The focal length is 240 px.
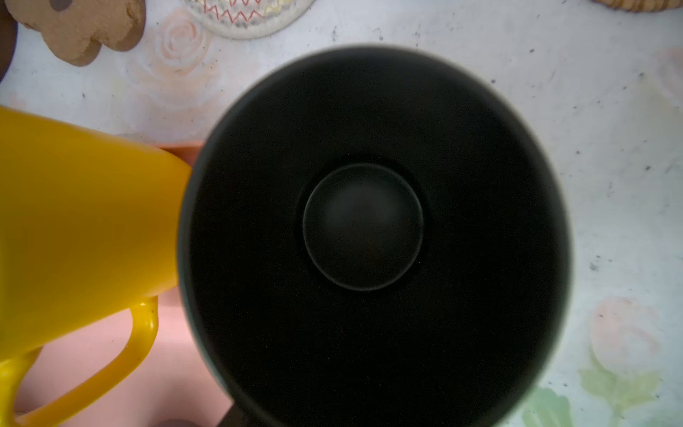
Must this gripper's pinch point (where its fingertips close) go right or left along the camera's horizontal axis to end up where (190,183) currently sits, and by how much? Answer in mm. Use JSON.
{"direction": "left", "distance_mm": 30}

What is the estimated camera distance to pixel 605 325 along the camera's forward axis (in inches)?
5.29

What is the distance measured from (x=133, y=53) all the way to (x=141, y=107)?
0.107 feet

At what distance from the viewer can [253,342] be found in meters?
0.07

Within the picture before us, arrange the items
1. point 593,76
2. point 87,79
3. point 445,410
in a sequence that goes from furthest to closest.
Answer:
point 87,79, point 593,76, point 445,410

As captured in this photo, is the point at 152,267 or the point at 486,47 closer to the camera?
the point at 152,267

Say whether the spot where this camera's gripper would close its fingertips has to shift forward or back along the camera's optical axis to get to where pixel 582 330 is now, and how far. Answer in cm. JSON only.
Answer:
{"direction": "forward", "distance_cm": 4.2}

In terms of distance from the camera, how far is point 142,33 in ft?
0.51

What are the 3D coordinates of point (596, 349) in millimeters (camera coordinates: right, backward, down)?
(150, -136, 65)

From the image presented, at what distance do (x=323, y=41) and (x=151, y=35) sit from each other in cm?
11.3

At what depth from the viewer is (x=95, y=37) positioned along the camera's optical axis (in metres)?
0.15

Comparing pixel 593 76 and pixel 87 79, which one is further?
pixel 87 79

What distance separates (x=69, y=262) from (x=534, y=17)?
0.736 feet

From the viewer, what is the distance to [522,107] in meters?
0.13

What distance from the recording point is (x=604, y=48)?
4.87 inches

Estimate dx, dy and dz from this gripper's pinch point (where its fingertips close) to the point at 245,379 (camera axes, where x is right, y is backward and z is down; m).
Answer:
(-0.020, 0.037, -0.016)

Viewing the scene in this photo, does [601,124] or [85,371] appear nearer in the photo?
[601,124]

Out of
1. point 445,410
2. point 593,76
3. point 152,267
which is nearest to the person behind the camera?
point 445,410

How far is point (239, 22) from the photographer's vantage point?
0.14 meters

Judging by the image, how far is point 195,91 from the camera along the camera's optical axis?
0.15 meters

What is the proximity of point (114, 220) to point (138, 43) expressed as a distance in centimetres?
13.9

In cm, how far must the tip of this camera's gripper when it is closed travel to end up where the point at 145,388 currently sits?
17.0

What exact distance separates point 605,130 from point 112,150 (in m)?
0.23

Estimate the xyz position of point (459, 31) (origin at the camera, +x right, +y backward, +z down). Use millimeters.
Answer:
(69, -132, -100)

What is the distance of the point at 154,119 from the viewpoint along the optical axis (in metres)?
0.16

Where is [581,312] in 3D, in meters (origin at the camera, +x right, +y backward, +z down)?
(0.141, -0.135, 0.046)

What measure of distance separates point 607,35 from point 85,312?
0.26 m
